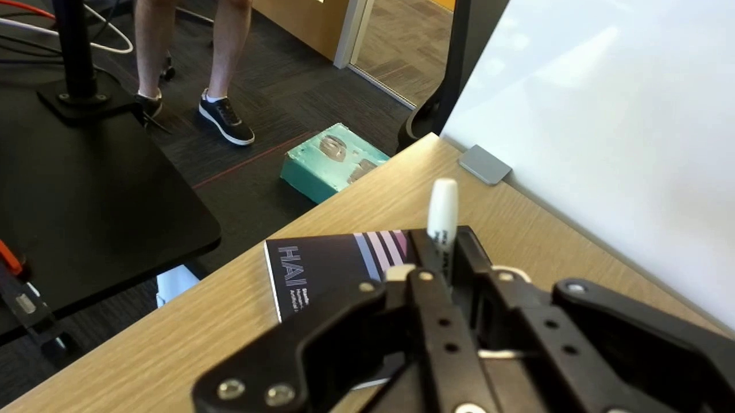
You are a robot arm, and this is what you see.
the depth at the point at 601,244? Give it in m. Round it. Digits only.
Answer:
0.51
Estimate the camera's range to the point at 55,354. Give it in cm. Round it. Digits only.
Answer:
34
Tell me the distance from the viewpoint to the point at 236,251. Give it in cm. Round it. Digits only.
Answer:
62
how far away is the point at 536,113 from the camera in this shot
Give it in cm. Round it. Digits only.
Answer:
49
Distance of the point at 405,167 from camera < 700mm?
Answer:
Yes
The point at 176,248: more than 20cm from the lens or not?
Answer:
Yes
